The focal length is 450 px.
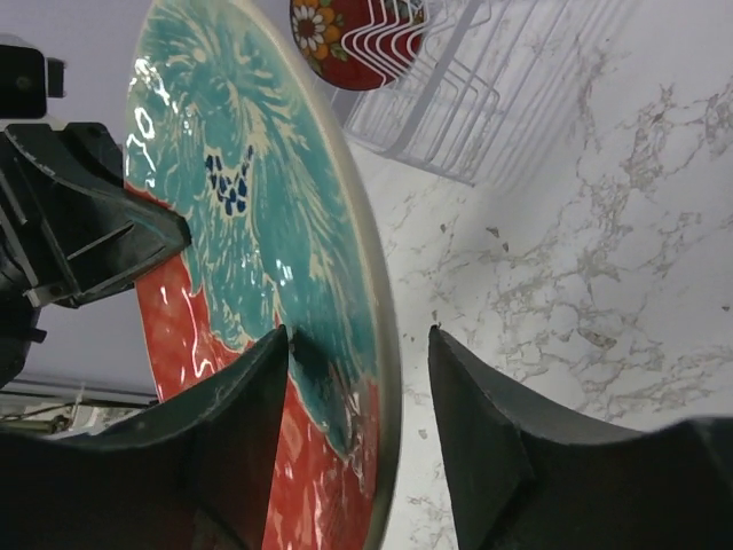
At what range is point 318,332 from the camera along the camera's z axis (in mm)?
132

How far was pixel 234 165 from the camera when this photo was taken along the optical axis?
0.16m

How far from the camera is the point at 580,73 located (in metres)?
0.36

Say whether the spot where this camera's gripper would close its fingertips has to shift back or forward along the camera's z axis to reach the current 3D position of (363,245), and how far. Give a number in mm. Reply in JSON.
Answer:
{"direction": "back", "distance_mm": 43}

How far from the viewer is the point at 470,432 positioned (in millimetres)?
87

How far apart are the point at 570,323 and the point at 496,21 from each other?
325mm

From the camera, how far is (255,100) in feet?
0.44

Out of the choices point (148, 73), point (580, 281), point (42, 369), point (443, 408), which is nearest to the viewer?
point (443, 408)

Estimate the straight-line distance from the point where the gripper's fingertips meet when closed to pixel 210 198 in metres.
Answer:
0.09

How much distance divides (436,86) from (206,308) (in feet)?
1.32

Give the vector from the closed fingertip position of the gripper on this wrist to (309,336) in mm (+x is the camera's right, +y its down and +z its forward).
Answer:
(-15, -2, -12)

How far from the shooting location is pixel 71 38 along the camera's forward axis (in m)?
0.51

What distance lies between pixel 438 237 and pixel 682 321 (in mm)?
220

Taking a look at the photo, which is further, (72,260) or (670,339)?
(670,339)

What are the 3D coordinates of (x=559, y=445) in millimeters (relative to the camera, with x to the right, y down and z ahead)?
(21, 18, 47)

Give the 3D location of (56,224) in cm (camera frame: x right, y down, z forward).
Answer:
(-16.4, -2.8, 23.7)

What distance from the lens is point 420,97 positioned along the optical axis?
51.5 centimetres

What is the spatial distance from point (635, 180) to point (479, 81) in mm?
210

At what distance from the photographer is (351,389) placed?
0.12 m

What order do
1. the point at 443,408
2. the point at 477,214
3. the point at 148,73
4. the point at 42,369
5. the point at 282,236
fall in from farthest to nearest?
the point at 42,369 → the point at 477,214 → the point at 148,73 → the point at 282,236 → the point at 443,408

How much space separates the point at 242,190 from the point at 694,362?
0.26 meters

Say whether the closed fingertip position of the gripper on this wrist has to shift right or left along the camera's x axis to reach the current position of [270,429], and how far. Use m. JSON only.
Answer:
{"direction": "left", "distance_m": 0.022}

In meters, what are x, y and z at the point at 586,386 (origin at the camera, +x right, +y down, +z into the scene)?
(0.144, 0.072, 0.288)

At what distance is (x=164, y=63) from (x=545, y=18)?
0.36 m

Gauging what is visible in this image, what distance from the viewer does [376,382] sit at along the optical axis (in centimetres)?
10.8

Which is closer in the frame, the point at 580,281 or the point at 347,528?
the point at 347,528

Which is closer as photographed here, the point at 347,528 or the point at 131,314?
the point at 347,528
